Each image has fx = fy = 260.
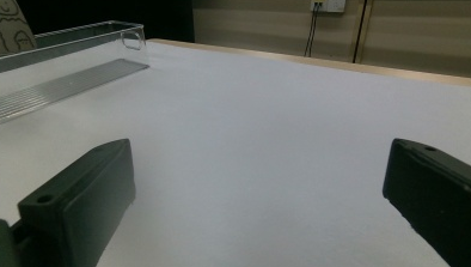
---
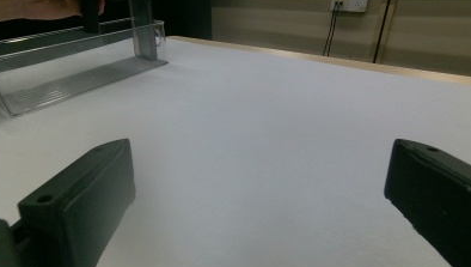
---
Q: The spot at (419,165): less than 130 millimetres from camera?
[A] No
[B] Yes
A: B
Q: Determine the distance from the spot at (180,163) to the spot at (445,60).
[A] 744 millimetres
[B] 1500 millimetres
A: B
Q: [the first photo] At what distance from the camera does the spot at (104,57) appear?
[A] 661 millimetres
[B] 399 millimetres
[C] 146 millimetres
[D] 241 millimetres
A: B
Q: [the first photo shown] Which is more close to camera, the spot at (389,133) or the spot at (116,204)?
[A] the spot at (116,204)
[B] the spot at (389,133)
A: A
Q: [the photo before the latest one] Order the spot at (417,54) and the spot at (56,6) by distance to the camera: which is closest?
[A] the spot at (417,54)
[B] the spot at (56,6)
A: B
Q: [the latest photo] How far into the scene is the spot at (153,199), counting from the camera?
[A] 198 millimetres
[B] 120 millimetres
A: A
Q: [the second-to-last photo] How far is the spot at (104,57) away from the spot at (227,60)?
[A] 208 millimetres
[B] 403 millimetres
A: A
